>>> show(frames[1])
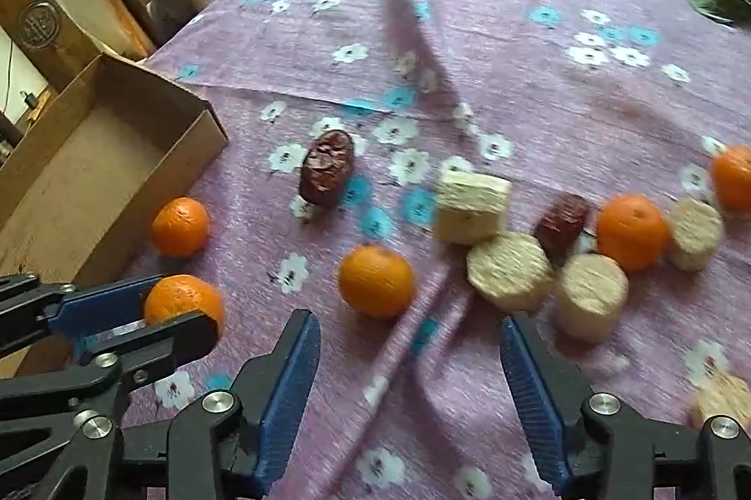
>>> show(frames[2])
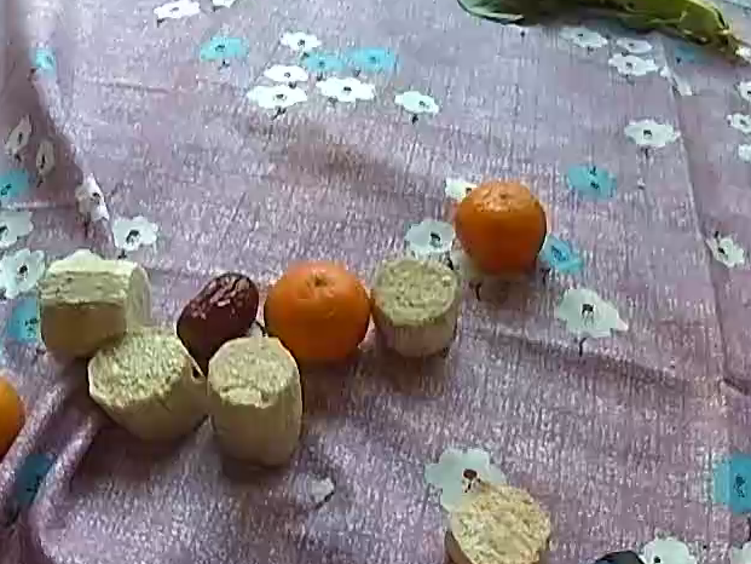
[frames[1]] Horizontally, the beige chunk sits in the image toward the right.
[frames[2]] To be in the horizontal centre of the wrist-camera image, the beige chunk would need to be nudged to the right.
